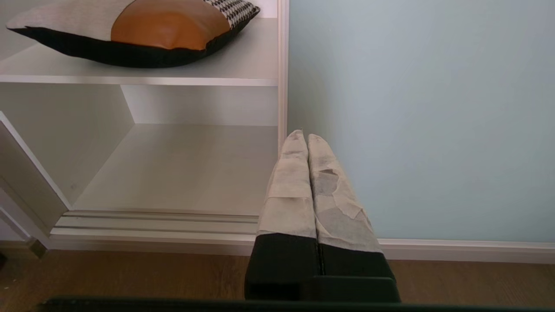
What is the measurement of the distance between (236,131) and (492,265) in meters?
0.995

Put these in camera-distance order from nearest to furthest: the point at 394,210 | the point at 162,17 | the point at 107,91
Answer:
the point at 162,17, the point at 394,210, the point at 107,91

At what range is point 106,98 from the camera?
102.2 cm

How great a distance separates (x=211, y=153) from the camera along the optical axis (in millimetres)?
1064

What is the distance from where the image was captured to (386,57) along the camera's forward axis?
0.460 meters

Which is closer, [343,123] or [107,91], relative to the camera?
[343,123]

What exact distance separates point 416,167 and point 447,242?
341 mm

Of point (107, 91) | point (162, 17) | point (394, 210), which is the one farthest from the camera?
point (107, 91)

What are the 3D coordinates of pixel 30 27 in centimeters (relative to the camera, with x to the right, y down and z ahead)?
(-49.1, -25.4, 55.8)

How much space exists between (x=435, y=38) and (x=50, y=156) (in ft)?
3.185

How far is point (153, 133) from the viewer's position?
1.153 metres

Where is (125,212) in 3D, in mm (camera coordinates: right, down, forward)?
(-468, 176, 863)

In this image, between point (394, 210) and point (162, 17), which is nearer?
point (162, 17)

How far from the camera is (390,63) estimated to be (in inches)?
18.36

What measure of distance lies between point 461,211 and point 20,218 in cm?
116.3

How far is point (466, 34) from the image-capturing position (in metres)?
0.435

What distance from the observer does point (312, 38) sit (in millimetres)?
441

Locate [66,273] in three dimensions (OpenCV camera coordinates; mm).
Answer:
(-609, 340, 808)

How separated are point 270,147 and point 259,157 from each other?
2.87 inches

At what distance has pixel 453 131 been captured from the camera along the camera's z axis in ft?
1.827

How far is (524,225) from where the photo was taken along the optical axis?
766 mm

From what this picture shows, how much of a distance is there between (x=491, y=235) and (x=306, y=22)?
80.6 centimetres

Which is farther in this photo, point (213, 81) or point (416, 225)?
point (416, 225)
